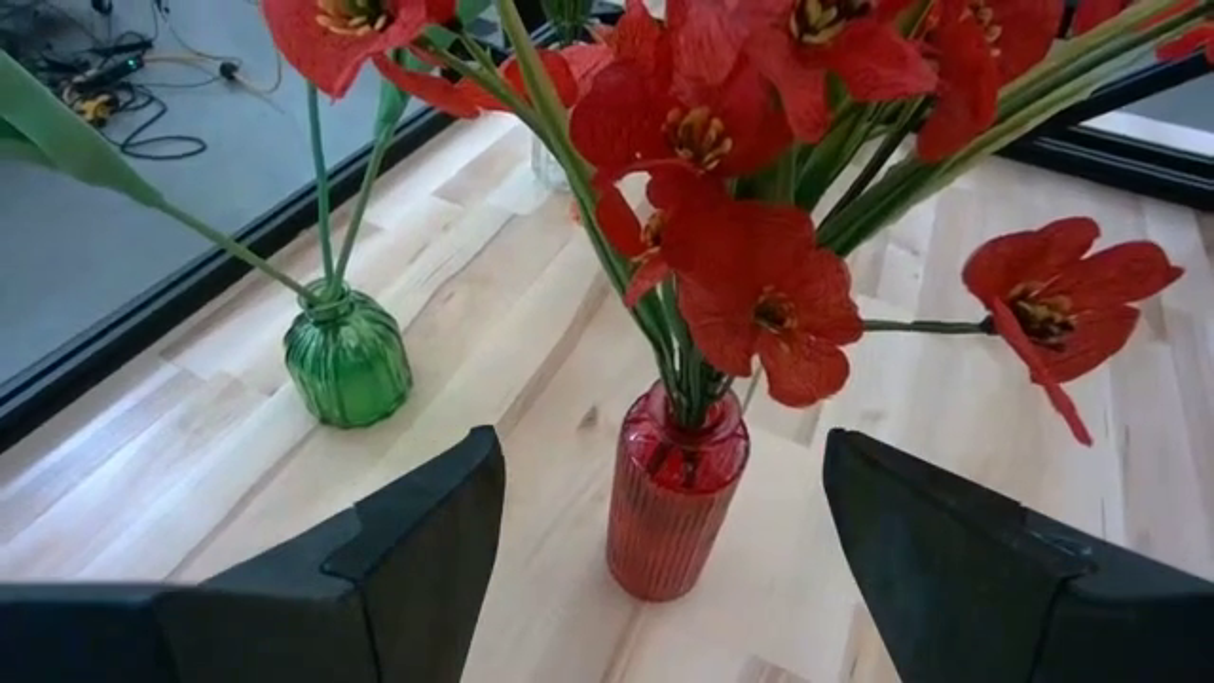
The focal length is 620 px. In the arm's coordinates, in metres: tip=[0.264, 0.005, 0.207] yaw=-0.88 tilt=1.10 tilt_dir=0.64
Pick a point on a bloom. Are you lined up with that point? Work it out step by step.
Bloom: pixel (765, 302)
Going straight down, the gripper lands: below the image
Gap right in the image ≈ 0.016 m
Gap up in the image ≈ 0.021 m
Image right, in the arm's axes = (cos(yaw), sin(yaw)) = (cos(-0.88), sin(-0.88)) = (0.637, -0.771)
Image up, in the arm's axes = (-sin(yaw), cos(yaw)) = (0.771, 0.637)
Move = gap right * image right + gap up * image up = 0.016 * (0.637, -0.771) + 0.021 * (0.771, 0.637) = (0.026, 0.001) m
New position = tip + move = (0.264, 0.005) + (0.026, 0.001) = (0.290, 0.006) m
Distance to move = sqrt(0.026^2 + 0.001^2) = 0.026 m
Lined up (within 0.02 m)? 0.026 >= 0.02, so no
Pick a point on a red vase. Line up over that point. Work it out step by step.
Red vase: pixel (680, 465)
Going straight down, the gripper lands: below the image
Gap right in the image ≈ 0.025 m
Gap up in the image ≈ 0.063 m
Image right, in the arm's axes = (cos(yaw), sin(yaw)) = (cos(-0.88), sin(-0.88)) = (0.637, -0.771)
Image up, in the arm's axes = (-sin(yaw), cos(yaw)) = (0.771, 0.637)
Move = gap right * image right + gap up * image up = 0.025 * (0.637, -0.771) + 0.063 * (0.771, 0.637) = (0.064, 0.021) m
New position = tip + move = (0.264, 0.005) + (0.064, 0.021) = (0.328, 0.026) m
Distance to move = sqrt(0.064^2 + 0.021^2) = 0.067 m
Lined up before the move (within 0.02 m)? 0.067 >= 0.02, so no
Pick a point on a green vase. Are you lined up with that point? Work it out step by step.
Green vase: pixel (348, 363)
Going straight down, the gripper lands: below the image
Gap right in the image ≈ -0.140 m
Gap up in the image ≈ 0.162 m
Image right, in the arm's axes = (cos(yaw), sin(yaw)) = (cos(-0.88), sin(-0.88)) = (0.637, -0.771)
Image up, in the arm's axes = (-sin(yaw), cos(yaw)) = (0.771, 0.637)
Move = gap right * image right + gap up * image up = -0.140 * (0.637, -0.771) + 0.162 * (0.771, 0.637) = (0.036, 0.211) m
New position = tip + move = (0.264, 0.005) + (0.036, 0.211) = (0.300, 0.216) m
Distance to move = sqrt(0.036^2 + 0.211^2) = 0.214 m
Lined up (within 0.02 m)? 0.214 >= 0.02, so no
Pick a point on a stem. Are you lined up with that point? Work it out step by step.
Stem: pixel (327, 247)
Going straight down, the gripper lands: below the image
Gap right in the image ≈ -0.149 m
Gap up in the image ≈ 0.197 m
Image right, in the arm's axes = (cos(yaw), sin(yaw)) = (cos(-0.88), sin(-0.88)) = (0.637, -0.771)
Image up, in the arm's axes = (-sin(yaw), cos(yaw)) = (0.771, 0.637)
Move = gap right * image right + gap up * image up = -0.149 * (0.637, -0.771) + 0.197 * (0.771, 0.637) = (0.057, 0.240) m
New position = tip + move = (0.264, 0.005) + (0.057, 0.240) = (0.321, 0.245) m
Distance to move = sqrt(0.057^2 + 0.240^2) = 0.247 m
Lined up (within 0.02 m)? 0.247 >= 0.02, so no
